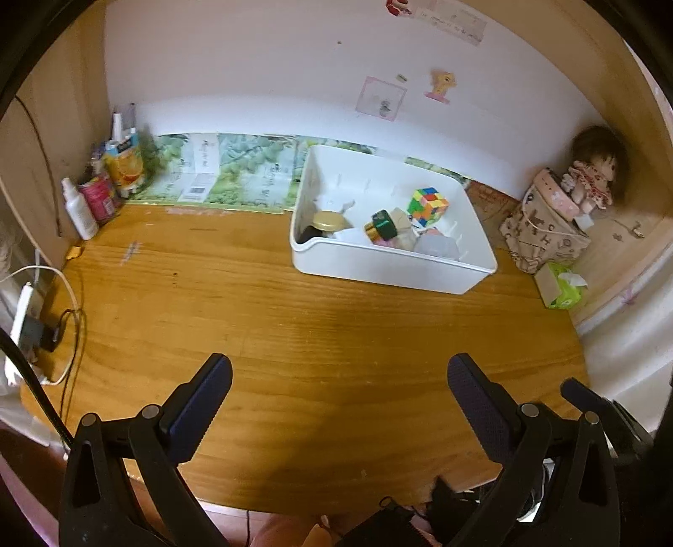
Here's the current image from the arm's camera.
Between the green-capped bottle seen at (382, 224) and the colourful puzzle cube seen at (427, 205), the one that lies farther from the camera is the colourful puzzle cube.
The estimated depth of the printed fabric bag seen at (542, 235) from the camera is 41.8 cm.
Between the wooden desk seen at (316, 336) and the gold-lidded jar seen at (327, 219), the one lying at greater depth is the gold-lidded jar.
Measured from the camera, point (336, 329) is 32.1 cm away.
